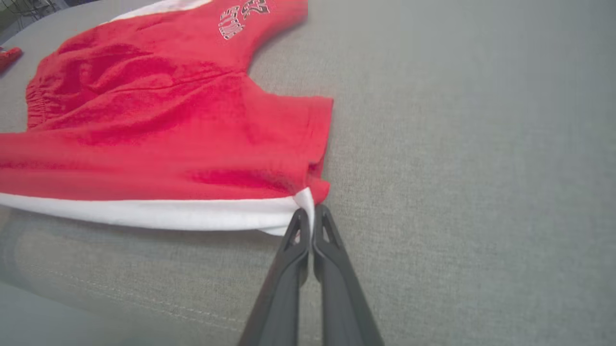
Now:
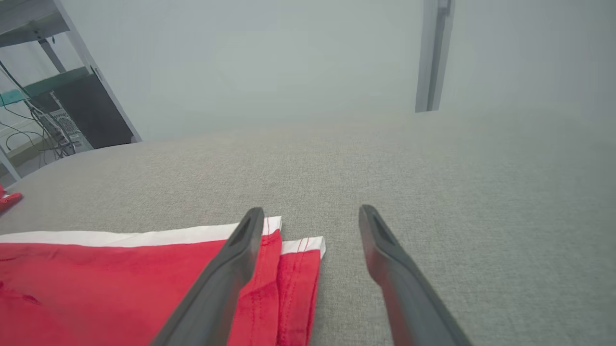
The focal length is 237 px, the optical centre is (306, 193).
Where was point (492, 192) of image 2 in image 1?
[527, 61]
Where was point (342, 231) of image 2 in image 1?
[371, 84]
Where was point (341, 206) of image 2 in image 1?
[370, 61]
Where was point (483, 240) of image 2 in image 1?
[507, 101]
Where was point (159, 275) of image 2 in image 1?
[190, 115]
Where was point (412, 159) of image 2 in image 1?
[452, 19]
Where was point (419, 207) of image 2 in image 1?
[452, 67]
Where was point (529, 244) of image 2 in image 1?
[549, 109]
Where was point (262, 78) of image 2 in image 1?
out of view
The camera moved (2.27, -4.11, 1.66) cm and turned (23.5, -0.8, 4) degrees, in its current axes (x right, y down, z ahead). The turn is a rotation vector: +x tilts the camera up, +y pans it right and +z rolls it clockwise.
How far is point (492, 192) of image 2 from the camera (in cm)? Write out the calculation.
In image 1: (527, 61)
Lens distortion: too large to triangulate
Depth by eye ≈ 21.1 cm
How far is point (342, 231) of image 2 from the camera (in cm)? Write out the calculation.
In image 1: (371, 84)
Lens distortion: small
With the camera's turn undone = (371, 84) rotated by (-23.5, 0.8, -4) degrees = (364, 184)
Disparity in y = 184 - 231 = -47 px
Pixels from centre = 184 - 193 = -9 px
Depth = (focal length * move down - pixels from centre * move ahead) / disparity = (237 * (-4.11) - (-9) * 1.66) / (-47) = (-974.07 - (-14.94)) / (-47) = -959.13 / (-47) = 20.4 cm
